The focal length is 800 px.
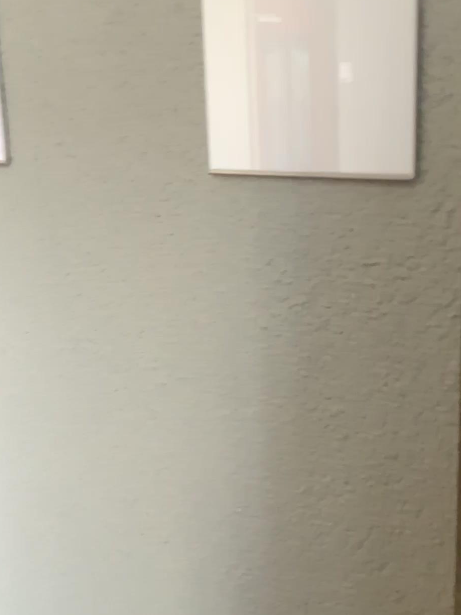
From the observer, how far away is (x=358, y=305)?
0.68m

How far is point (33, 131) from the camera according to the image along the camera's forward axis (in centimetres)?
92

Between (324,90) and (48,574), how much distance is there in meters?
0.78

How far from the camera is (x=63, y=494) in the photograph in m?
1.04

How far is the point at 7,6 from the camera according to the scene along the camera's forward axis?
904mm

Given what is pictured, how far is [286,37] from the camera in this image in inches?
26.2

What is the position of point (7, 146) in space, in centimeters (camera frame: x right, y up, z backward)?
(-27, 20, -96)

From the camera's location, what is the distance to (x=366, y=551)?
736mm

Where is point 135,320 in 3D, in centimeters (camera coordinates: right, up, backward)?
(-10, -1, -88)

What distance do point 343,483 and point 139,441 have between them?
0.27m

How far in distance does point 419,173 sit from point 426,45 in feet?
0.31

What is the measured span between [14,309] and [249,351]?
390 millimetres

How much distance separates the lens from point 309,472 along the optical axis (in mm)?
761

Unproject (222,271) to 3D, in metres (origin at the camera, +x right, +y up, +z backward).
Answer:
(-0.01, 0.03, -0.78)

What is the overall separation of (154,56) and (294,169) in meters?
0.20

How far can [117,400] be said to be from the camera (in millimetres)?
928

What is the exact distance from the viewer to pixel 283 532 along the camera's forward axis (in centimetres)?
80
